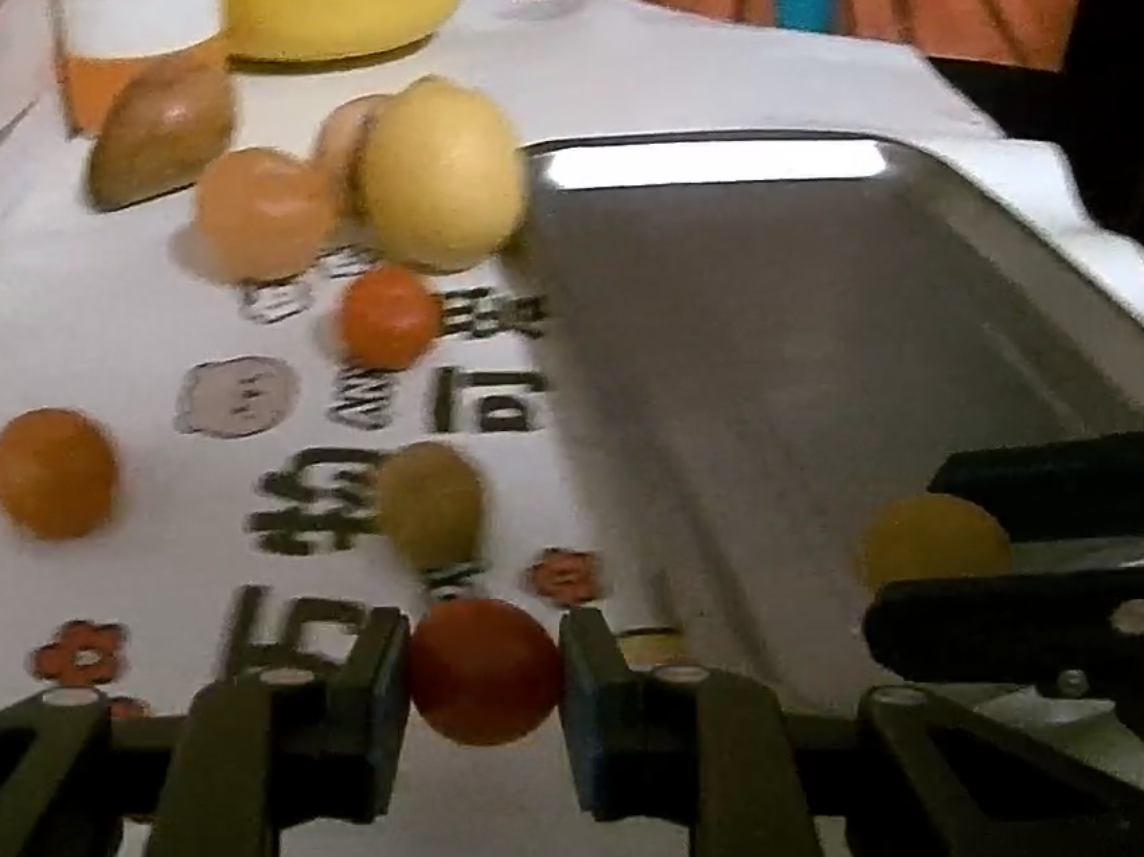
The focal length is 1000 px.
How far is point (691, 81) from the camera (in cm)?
52.5
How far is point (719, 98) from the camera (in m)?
0.506
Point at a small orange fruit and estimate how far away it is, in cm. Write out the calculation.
Location: (387, 312)
Edges: (349, 356), (424, 281)
Size in the image = sqrt((424 - 349)**2 + (356 - 281)**2) = 106 px
Real size ~ 3.0 cm
Distance = focal length * real size / size in the image = 1000 * 3.0 / 106 = 28.3 cm
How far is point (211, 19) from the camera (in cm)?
42.7
